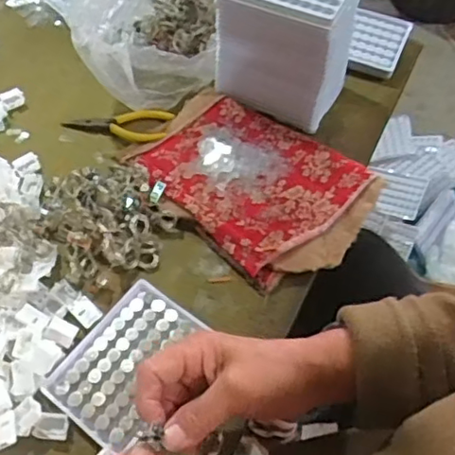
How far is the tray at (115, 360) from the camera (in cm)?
50.4
